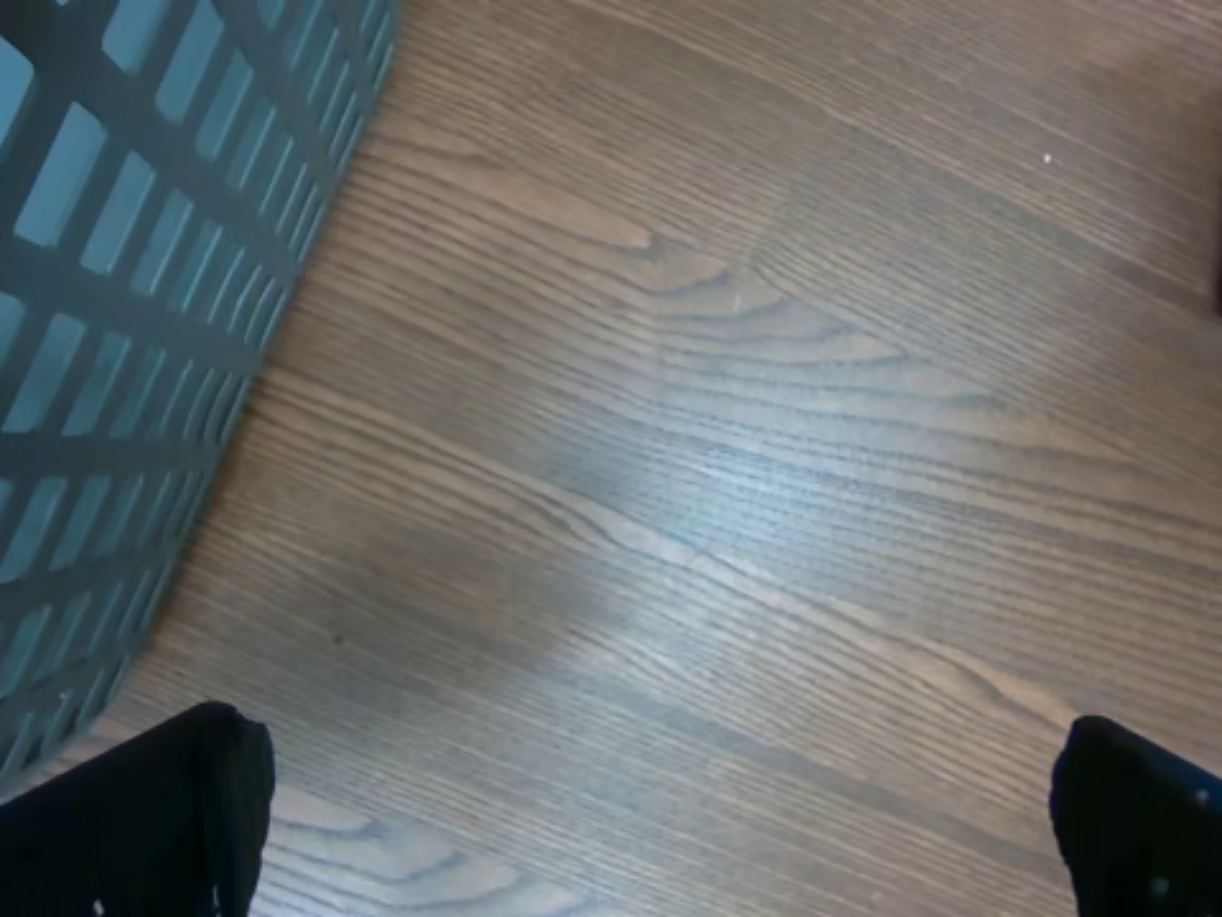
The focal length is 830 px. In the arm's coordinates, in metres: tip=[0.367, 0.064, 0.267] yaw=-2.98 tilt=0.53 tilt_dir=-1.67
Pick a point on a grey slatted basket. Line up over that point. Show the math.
Grey slatted basket: at (95, 151)
Spot straight below the gripper: (559, 568)
Error right in the image ≈ -0.100 m
Error up in the image ≈ 0.096 m
Image right, in the arm's axes = (cos(yaw), sin(yaw)) = (cos(-2.98), sin(-2.98)) = (-0.987, -0.161)
Image up, in the arm's axes = (-sin(yaw), cos(yaw)) = (0.161, -0.987)
Move = error right · image right + error up · image up = -0.100 · (-0.987, -0.161) + 0.096 · (0.161, -0.987) = (0.114, -0.079) m
New position = tip + move = (0.367, 0.064) + (0.114, -0.079) = (0.481, -0.015) m
Distance to move = √(0.114² + (-0.079)²) = 0.139 m
Lined up to begin with (within 0.02 m)? 0.139 ≥ 0.02, so no
